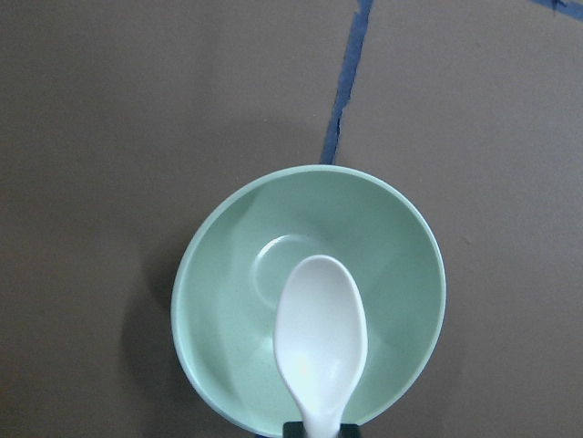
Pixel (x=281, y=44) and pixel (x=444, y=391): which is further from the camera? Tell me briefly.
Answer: Pixel (x=444, y=391) is the farther one.
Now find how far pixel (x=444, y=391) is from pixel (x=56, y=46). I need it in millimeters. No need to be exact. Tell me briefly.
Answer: Looks like 315 millimetres.
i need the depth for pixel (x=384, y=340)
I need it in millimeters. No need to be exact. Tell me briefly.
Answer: Its depth is about 241 millimetres.
